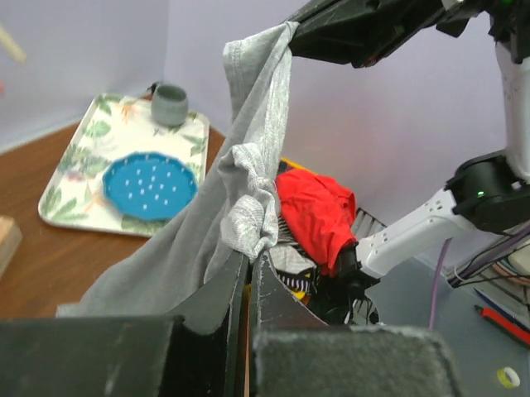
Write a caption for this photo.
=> A robot gripper holds up a grey cloth beside a table with a tray on it.
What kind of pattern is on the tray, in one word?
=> Leaves
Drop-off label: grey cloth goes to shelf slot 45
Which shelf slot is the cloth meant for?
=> Slot 45
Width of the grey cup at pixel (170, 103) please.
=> 9.5 cm.
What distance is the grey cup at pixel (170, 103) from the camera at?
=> 81.9 cm.
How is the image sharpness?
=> Somewhat soft and blurry
